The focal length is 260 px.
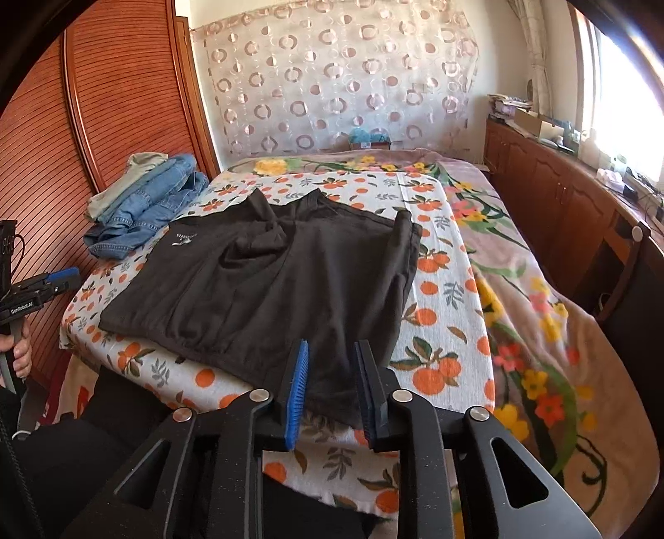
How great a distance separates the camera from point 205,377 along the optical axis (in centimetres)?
20.3

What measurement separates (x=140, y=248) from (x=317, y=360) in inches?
16.93

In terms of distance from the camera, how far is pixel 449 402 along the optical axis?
6.61 inches

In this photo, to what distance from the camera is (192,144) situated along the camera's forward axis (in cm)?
114.3

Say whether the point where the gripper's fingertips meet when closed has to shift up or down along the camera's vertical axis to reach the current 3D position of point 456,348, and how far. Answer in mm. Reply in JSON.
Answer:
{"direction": "down", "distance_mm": 24}

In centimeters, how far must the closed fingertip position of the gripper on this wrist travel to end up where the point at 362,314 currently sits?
10.5

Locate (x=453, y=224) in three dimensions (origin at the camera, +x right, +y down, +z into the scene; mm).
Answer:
(176, -78, 329)

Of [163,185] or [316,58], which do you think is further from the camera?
[316,58]

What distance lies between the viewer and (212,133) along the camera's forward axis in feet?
6.45

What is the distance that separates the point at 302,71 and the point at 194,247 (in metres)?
1.98

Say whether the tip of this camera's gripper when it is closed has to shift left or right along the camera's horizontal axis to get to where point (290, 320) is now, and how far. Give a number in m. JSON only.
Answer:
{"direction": "left", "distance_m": 0.037}

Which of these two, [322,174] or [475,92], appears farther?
[475,92]

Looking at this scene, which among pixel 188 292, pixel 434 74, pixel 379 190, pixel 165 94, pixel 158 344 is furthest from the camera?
pixel 434 74

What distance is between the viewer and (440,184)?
42.9 cm

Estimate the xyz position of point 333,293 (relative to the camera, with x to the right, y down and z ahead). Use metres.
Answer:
(0.004, 0.014, 0.251)

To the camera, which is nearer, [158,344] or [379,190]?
[158,344]

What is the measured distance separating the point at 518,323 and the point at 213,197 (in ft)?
2.46

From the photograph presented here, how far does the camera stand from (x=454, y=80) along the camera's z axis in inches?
53.55

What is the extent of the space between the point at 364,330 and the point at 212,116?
2492 millimetres

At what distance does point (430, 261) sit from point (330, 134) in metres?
2.01

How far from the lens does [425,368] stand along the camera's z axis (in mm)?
192

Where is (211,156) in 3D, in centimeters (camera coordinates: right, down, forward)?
(-111.8, -117.1, 206.6)

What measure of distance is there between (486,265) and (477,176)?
755 millimetres

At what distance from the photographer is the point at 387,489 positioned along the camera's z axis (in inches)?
5.97

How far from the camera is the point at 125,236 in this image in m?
0.38

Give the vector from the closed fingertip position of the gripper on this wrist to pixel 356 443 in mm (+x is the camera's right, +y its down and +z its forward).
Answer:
(18, 80, 25)

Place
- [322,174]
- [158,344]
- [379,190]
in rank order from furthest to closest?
[322,174]
[379,190]
[158,344]
